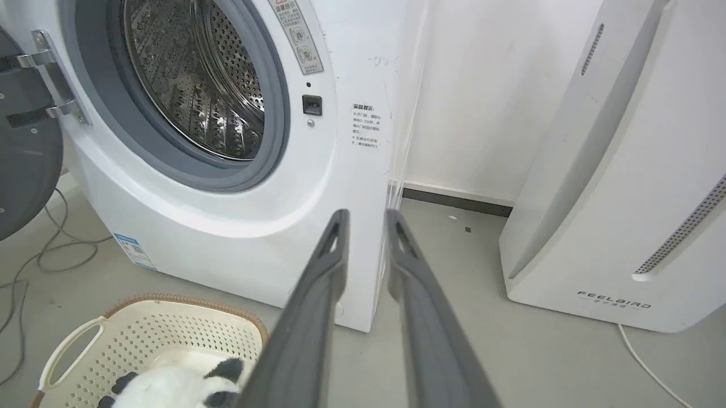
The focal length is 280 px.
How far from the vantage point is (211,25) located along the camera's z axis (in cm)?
64.3

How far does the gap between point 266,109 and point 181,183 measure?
0.821 feet

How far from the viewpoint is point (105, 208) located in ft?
1.811

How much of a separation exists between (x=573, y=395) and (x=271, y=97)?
73.9 cm

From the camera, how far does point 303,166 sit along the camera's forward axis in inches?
14.92

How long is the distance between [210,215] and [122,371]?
32.3cm

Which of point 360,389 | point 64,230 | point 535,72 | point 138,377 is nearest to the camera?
point 138,377

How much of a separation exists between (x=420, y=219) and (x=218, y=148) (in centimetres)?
60.9

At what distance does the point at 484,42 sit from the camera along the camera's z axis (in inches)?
25.55

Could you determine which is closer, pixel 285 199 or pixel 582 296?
pixel 285 199

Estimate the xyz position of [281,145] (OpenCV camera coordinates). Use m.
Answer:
(-0.106, -0.073, 0.366)

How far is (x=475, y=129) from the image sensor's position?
775 mm

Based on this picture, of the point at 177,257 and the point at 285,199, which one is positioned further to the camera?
the point at 177,257

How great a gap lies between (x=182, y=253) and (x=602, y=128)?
0.789 m

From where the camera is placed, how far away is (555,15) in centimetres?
58.3

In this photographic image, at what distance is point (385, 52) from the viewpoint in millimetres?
252

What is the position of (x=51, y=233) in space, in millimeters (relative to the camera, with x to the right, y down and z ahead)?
(-936, 100, 798)

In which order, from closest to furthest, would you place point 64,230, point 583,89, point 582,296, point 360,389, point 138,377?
point 138,377 < point 583,89 < point 360,389 < point 582,296 < point 64,230

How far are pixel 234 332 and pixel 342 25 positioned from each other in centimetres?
51.8

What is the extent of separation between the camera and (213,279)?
2.006 ft

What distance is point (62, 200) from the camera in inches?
35.53

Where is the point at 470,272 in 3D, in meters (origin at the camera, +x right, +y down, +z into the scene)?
(0.291, 0.193, 0.738)

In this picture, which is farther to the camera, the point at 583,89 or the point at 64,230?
the point at 64,230
